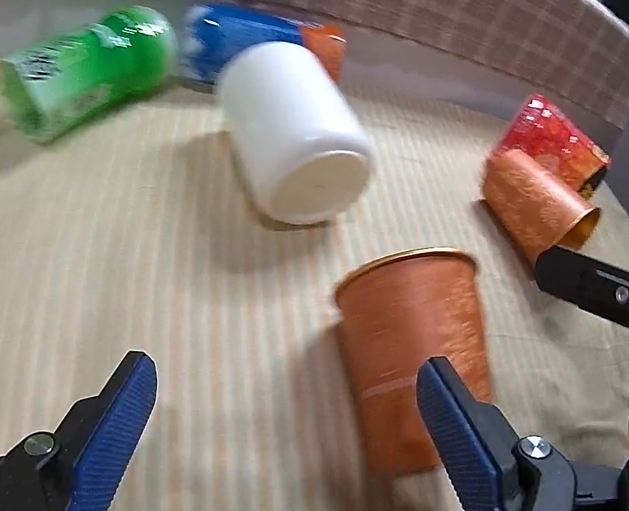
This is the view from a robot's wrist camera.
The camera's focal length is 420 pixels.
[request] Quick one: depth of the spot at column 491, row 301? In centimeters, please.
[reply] 26.4 cm.
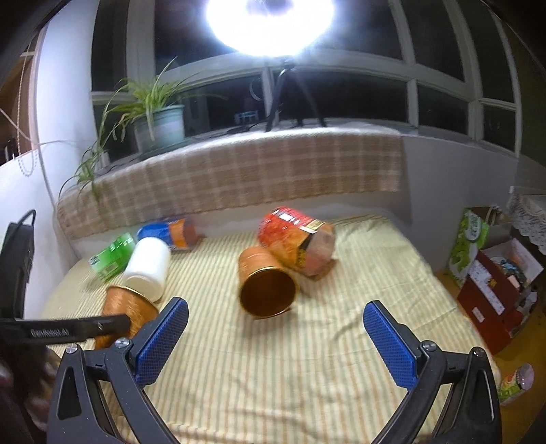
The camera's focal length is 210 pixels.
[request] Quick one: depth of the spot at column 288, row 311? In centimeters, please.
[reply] 25.6 cm.
